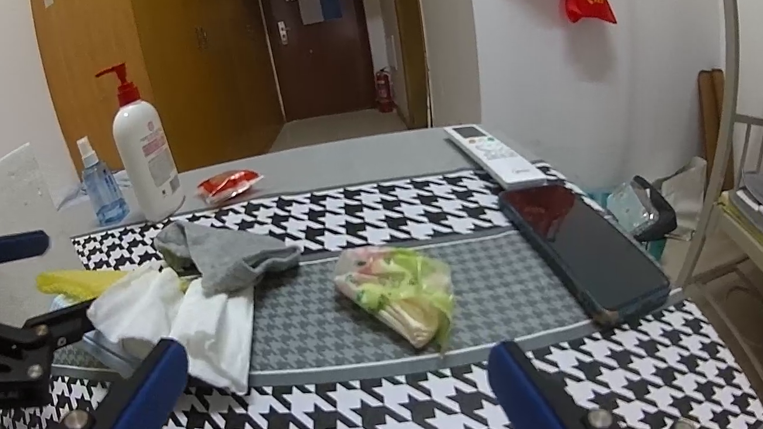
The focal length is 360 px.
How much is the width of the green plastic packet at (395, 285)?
4.6 centimeters.
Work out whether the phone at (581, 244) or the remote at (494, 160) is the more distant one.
The remote.
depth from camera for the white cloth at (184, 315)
19.0 centimeters.
